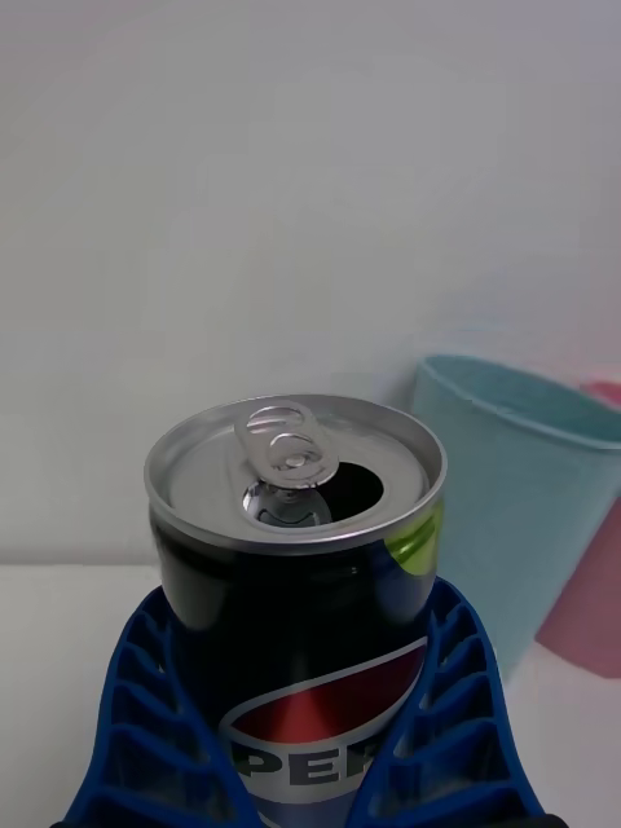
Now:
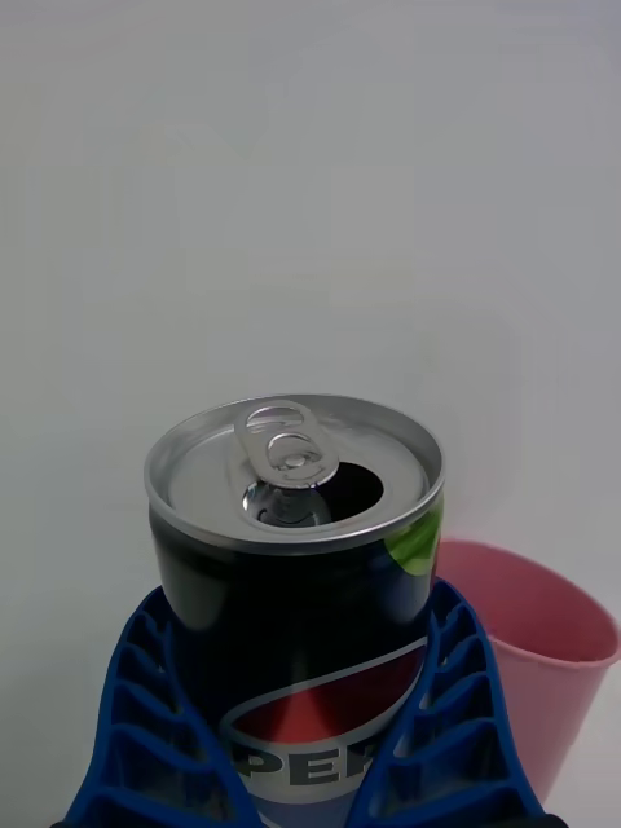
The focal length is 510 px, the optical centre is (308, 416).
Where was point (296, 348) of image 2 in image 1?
[514, 153]
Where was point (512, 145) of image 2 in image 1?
out of view
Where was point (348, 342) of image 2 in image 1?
[561, 154]
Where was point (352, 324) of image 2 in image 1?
[568, 136]
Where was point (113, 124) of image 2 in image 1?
out of view
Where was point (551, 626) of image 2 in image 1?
out of view
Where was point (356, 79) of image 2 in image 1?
out of view
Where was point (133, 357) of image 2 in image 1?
[385, 141]
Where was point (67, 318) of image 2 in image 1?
[343, 98]
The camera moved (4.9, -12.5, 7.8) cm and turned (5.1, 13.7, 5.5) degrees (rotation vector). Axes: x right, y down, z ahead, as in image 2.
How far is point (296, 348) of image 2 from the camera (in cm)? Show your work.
In image 1: (514, 153)
Lens distortion: small
With the camera's turn undone = (514, 153) rotated by (-5.1, -13.7, -5.5) degrees = (356, 210)
Shift in y = 210 − 348 = -138 px
Pixels from centre = 210 − 416 = -206 px
Depth = (focal length × move down − pixels from centre × move ahead) / shift = (510 × (-12.5) − (-206) × 7.8) / (-138) = (-6375 − (-1606.8)) / (-138) = -4768.2 / (-138) = 34.6 cm
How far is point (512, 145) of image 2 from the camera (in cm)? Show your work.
In image 1: out of view, so can't triangulate
Estimated depth ≈ 38.3 cm
